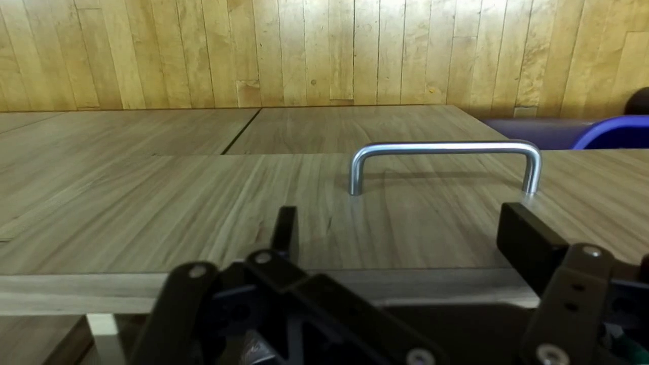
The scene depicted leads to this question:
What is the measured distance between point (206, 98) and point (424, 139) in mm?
568

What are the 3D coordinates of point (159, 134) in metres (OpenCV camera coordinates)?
(-0.282, -0.081, 0.625)

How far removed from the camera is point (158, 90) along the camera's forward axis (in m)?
0.900

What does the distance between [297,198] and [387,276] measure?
0.085 m

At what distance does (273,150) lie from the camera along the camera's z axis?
1.735ft

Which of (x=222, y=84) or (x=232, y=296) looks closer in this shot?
(x=232, y=296)

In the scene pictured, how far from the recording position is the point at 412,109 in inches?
31.23

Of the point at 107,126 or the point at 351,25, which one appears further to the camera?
the point at 351,25

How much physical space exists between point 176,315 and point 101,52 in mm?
982

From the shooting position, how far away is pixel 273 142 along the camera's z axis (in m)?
0.569

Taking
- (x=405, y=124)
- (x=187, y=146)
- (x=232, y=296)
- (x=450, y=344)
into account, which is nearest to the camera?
(x=450, y=344)

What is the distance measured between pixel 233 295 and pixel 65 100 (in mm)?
1030

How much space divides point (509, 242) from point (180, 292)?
12.3 cm

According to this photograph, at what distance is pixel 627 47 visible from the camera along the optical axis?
86.7cm

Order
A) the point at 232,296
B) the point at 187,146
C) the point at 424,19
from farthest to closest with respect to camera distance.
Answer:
the point at 424,19, the point at 187,146, the point at 232,296

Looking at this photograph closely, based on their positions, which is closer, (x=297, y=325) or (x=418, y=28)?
(x=297, y=325)

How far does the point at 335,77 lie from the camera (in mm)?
892

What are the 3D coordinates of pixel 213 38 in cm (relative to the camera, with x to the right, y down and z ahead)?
(-26.4, -33.3, 86.1)

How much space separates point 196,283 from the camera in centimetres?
10.3

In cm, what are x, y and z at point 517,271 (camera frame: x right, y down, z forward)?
(7.4, 3.5, 14.5)

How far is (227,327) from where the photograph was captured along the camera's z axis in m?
0.117

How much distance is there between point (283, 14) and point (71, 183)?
1.965 feet

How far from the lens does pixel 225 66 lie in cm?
88.3
